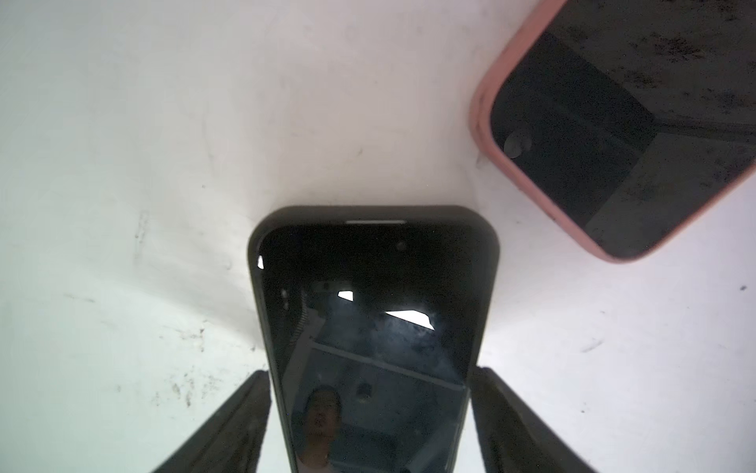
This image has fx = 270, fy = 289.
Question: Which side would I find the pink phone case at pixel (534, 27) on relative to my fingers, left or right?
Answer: Right.

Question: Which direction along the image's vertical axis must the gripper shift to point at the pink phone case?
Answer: Up.

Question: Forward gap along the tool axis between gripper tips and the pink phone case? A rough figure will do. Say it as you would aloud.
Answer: One centimetre.

